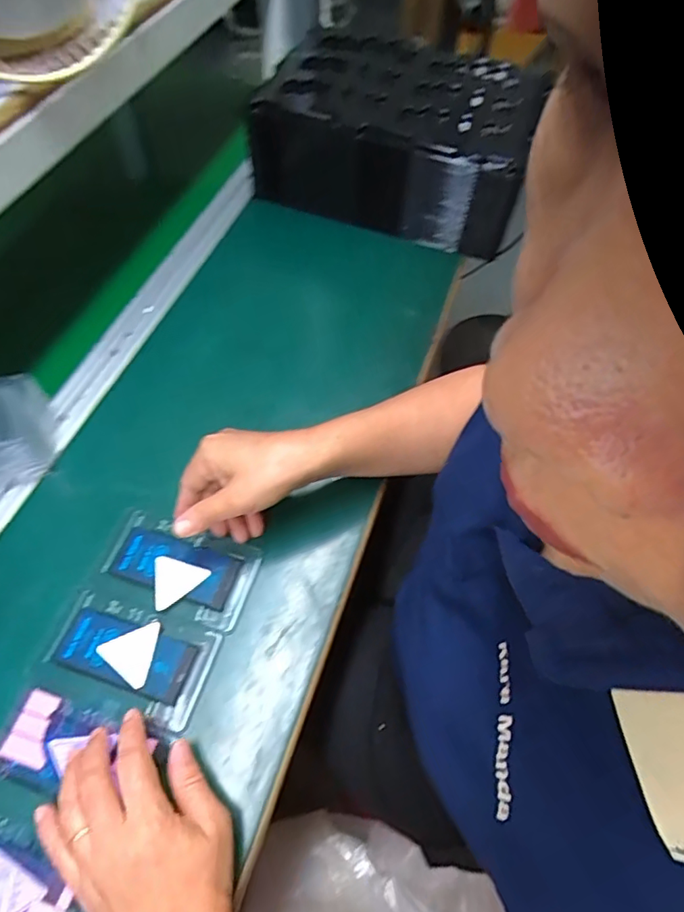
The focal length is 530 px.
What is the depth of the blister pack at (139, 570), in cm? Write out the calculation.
Endpoints: (121, 537), (247, 597)
Actual size ~ 11.7 cm
Size in the image = sqrt((247 - 121)**2 + (597 - 537)**2) = 140 px
Distance from the camera = focal length * actual size / size in the image = 530 * 11.7 / 140 = 44.3 cm
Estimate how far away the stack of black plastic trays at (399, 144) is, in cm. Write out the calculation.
Endpoints: (250, 102), (524, 179)
Actual size ~ 37.5 cm
Size in the image = sqrt((524 - 250)**2 + (179 - 102)**2) = 285 px
Distance from the camera = focal length * actual size / size in the image = 530 * 37.5 / 285 = 69.7 cm
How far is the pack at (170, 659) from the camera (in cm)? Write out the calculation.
Endpoints: (63, 627), (202, 688)
Actual size ~ 11.7 cm
Size in the image = sqrt((202 - 63)**2 + (688 - 627)**2) = 152 px
Distance from the camera = focal length * actual size / size in the image = 530 * 11.7 / 152 = 40.8 cm
